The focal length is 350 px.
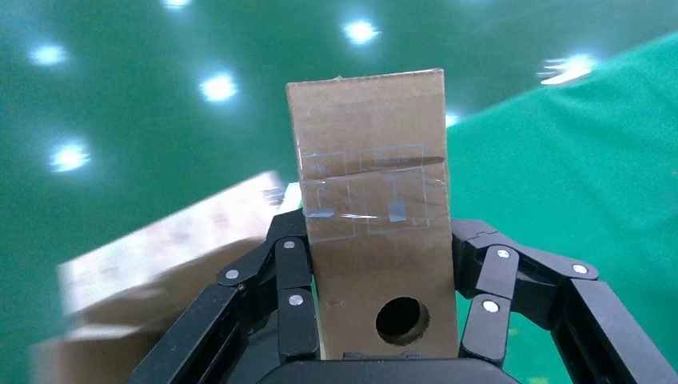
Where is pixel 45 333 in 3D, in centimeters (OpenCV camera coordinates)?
(-50.0, 23.3, 58.6)

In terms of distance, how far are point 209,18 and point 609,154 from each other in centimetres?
84.2

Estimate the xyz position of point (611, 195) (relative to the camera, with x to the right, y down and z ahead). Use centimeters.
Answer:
(48.0, -0.1, 60.9)

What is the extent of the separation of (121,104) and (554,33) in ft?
2.926

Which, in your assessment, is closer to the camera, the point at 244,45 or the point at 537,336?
the point at 537,336

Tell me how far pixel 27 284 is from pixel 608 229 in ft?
3.344

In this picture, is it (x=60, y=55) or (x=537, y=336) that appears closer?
(x=537, y=336)

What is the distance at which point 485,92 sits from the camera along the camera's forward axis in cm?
67.4

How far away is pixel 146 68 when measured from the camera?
2.357 feet

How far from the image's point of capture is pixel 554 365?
54.2 centimetres

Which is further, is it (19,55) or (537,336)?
(19,55)

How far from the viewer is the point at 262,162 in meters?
0.651

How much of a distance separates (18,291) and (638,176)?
1.118m

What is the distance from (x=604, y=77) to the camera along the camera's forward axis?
67.2 centimetres

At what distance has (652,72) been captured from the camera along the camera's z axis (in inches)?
26.45

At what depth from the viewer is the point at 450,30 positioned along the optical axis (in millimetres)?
715

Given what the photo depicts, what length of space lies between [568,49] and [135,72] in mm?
885

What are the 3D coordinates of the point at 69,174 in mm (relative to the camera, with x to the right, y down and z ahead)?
(-520, -41, 662)

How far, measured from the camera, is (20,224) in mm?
639

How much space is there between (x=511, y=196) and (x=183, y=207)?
591mm

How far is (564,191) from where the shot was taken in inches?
24.15
